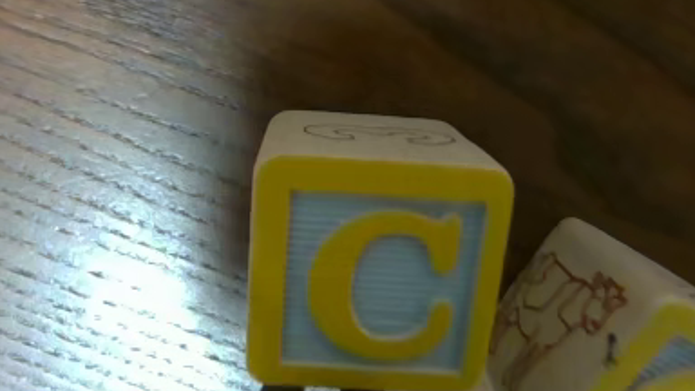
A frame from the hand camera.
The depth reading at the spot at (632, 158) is 10 centimeters.
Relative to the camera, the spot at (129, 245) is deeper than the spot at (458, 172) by 3 centimeters.
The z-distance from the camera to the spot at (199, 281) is 10 centimeters.
